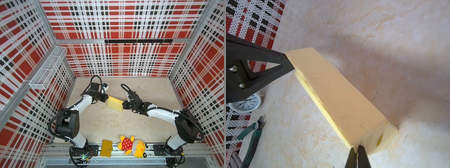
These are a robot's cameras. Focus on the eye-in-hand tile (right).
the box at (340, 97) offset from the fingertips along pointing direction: 4.0 centimetres
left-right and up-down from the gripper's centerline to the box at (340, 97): 1.4 centimetres to the left, 2.6 centimetres up
